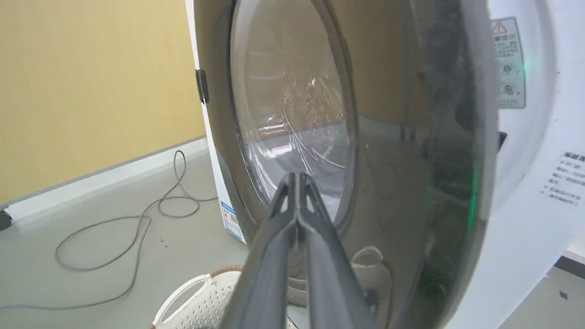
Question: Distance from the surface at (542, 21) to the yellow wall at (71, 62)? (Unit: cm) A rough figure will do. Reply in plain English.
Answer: The distance is about 109 centimetres.

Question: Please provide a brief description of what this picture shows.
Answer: A gripper is positioned in front of the open, glossy door of a white front-loading washing machine, with a light-coloured basket below it and a cable lying on the grey floor.

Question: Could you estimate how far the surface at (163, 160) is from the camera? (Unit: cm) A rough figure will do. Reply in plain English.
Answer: 110 centimetres.

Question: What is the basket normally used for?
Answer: Holding and carrying items.

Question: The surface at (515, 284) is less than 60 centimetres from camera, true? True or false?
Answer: True

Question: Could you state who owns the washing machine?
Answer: The owner of the washing machine cannot be determined from the photo.

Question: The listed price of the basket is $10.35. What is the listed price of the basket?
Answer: The listed price of the basket is $10.35.

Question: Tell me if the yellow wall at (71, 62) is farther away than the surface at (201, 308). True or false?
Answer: True

